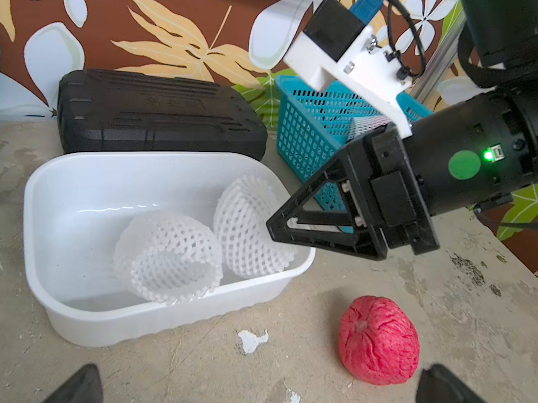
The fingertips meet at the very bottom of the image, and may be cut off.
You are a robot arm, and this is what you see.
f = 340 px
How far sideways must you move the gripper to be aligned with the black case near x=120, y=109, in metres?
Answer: Best guess: 0.158 metres left.
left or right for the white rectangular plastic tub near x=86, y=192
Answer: Looks like left.
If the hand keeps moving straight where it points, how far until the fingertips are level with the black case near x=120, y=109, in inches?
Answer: Estimated 12.3 inches.
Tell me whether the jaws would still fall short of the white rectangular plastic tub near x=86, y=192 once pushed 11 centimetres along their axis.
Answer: Yep.
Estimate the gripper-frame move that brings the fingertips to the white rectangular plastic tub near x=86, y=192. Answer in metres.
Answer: You'd move 0.172 metres left, 0.060 metres down and 0.233 metres forward.
